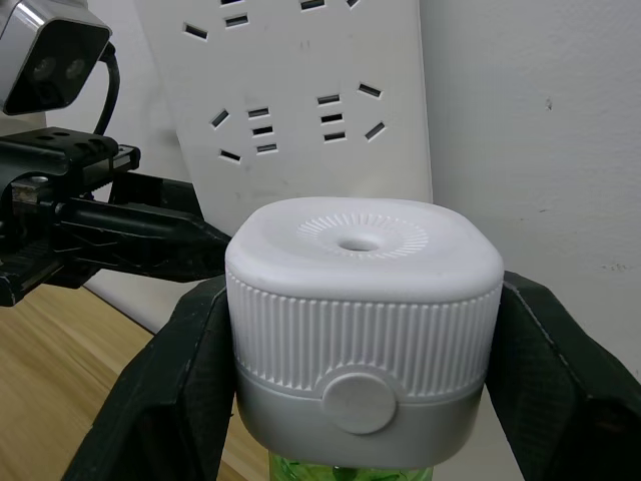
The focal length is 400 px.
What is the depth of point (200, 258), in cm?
13.6
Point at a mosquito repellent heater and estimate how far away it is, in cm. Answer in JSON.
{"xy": [363, 312], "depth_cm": 6.5}
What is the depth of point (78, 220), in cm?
13.6
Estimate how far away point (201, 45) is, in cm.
11.5
